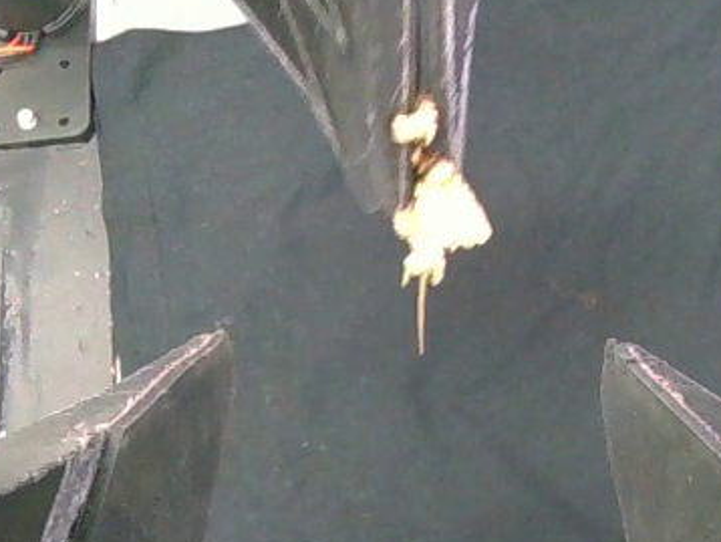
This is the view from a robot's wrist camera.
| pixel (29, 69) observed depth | 49.0 centimetres. |
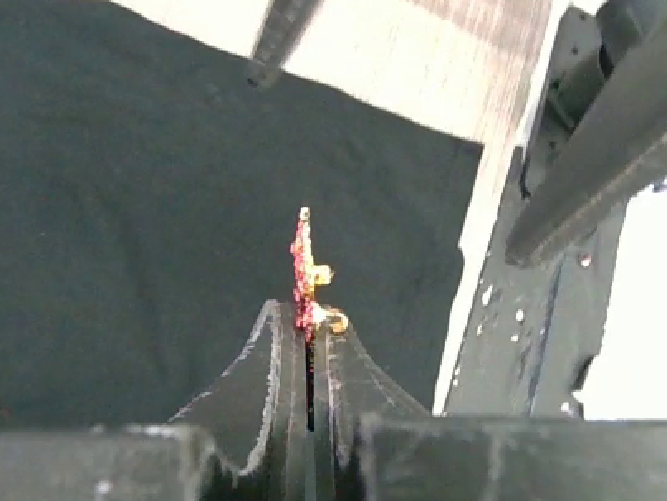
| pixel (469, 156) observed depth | 49.3 centimetres. |
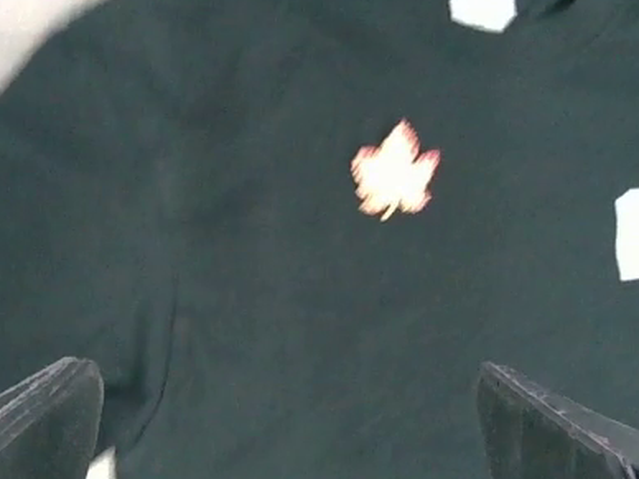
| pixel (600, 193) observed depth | 38.1 centimetres. |
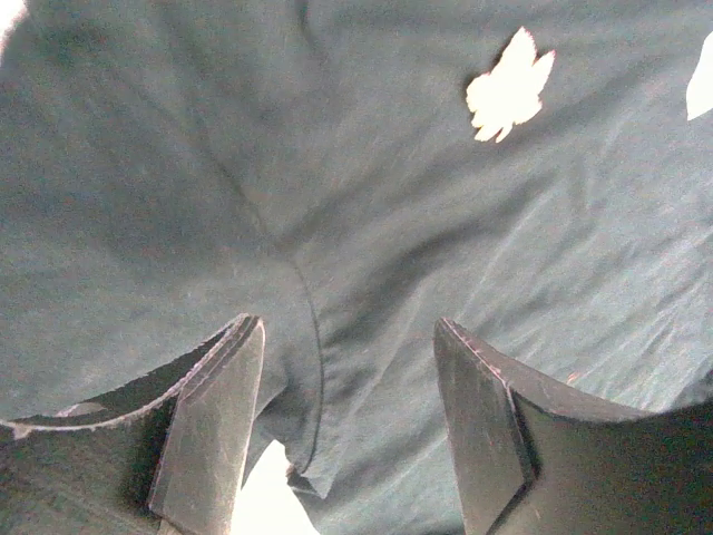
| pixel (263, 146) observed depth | 15.8 centimetres. |
